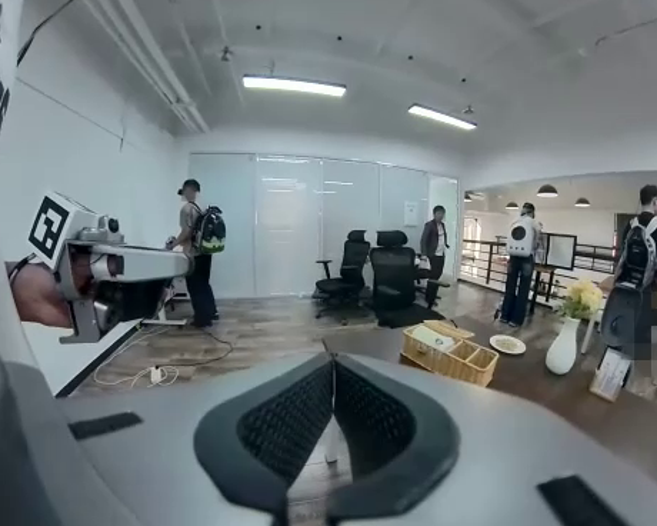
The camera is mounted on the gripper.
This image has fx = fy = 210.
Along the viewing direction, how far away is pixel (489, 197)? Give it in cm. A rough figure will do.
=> 538 centimetres
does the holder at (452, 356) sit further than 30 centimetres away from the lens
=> yep
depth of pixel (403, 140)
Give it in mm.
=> 3720 millimetres
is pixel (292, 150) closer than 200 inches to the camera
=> yep
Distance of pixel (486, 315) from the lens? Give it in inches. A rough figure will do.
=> 109 inches
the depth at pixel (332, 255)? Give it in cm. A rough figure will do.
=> 378 centimetres
